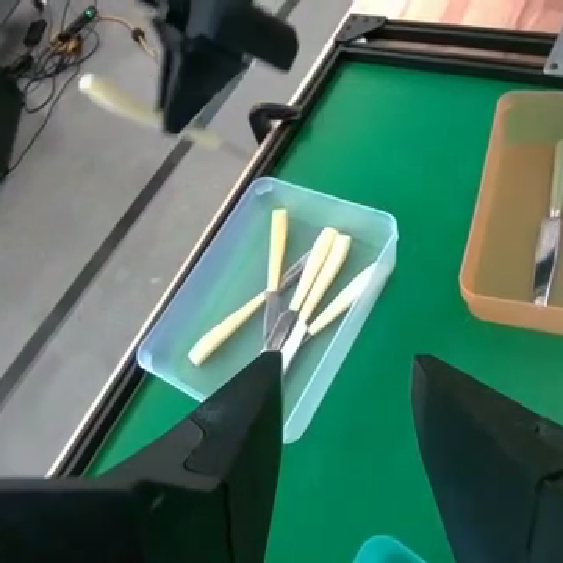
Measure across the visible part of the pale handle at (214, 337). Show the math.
True size ≈ 10.9 cm
Endpoints: (191, 361), (259, 293)
Apparent size = √((259 − 191)² + (361 − 293)²) = 96 px
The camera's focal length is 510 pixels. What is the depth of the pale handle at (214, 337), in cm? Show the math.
Distance from the camera = focal length × true size ÷ apparent size = 510 × 10.9 ÷ 96 = 57.9 cm
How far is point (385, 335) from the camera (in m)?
0.53
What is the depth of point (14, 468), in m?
1.59
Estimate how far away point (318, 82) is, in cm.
72.2
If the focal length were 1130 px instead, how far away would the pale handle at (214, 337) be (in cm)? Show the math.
Distance from the camera = focal length × true size ÷ apparent size = 1130 × 10.9 ÷ 96 = 128.3 cm
